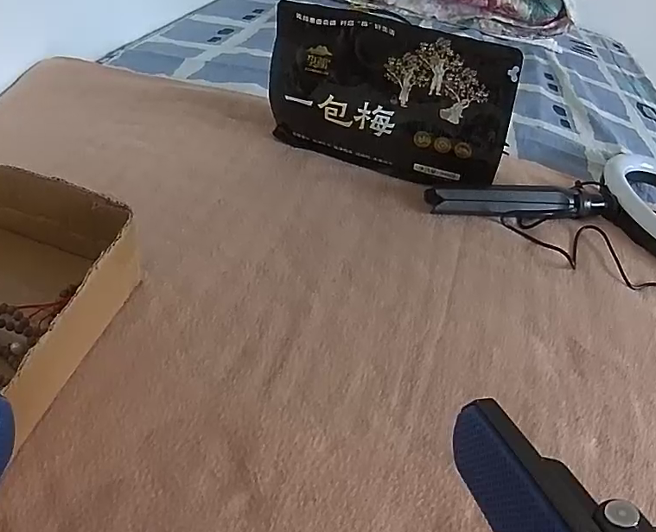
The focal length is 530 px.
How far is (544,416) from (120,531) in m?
0.272

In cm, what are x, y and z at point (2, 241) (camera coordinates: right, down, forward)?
(-25.8, -1.8, 36.7)

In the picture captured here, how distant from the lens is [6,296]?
328 mm

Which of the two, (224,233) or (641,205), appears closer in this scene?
(224,233)

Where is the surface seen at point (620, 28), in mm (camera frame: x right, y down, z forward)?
(921, -681, 1321)

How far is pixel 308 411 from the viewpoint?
0.316 meters

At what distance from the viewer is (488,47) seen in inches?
16.80

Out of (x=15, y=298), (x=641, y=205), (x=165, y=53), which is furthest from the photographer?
(x=165, y=53)

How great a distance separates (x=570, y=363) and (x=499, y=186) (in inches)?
7.44

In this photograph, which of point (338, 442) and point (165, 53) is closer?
point (338, 442)

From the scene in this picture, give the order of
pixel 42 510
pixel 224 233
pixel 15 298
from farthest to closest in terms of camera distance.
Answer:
pixel 224 233 > pixel 15 298 > pixel 42 510

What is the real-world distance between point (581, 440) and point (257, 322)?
24.2 centimetres

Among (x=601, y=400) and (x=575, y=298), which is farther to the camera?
(x=575, y=298)

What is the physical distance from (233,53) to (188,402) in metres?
0.616

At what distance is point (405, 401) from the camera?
0.331m

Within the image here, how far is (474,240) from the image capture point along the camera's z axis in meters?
0.469

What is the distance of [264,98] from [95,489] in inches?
19.22

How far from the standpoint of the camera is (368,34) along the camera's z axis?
457 millimetres

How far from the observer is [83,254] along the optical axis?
1.214ft

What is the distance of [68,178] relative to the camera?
45.2cm

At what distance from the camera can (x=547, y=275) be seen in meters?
0.447

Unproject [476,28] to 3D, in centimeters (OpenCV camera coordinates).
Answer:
(33.8, -49.8, 103.9)

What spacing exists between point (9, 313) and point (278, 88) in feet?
1.102
